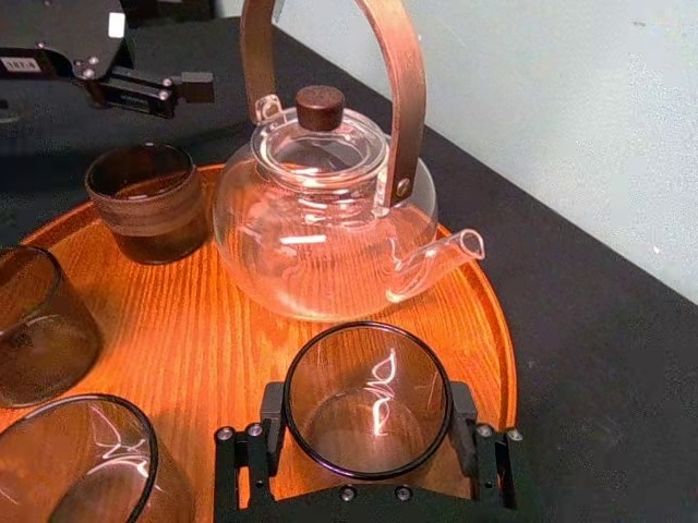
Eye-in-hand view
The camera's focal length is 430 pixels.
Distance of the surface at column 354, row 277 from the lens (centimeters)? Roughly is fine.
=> 24 cm
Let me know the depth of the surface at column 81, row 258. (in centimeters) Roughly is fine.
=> 31 cm
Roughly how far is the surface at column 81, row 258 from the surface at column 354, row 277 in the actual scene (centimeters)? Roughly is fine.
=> 21 cm
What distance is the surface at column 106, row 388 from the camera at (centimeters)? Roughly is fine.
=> 24 cm
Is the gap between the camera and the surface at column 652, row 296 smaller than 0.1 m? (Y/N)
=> N
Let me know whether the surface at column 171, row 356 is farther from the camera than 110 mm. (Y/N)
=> Y
